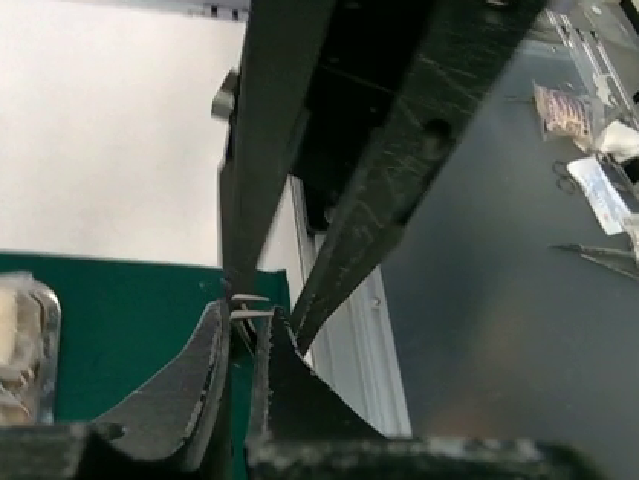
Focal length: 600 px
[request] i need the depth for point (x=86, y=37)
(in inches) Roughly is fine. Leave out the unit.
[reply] 28
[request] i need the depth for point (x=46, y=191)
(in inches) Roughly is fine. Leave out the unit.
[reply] 23
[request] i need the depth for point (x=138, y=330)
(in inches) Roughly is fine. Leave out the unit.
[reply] 21
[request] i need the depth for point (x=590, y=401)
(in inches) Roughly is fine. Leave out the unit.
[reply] 26
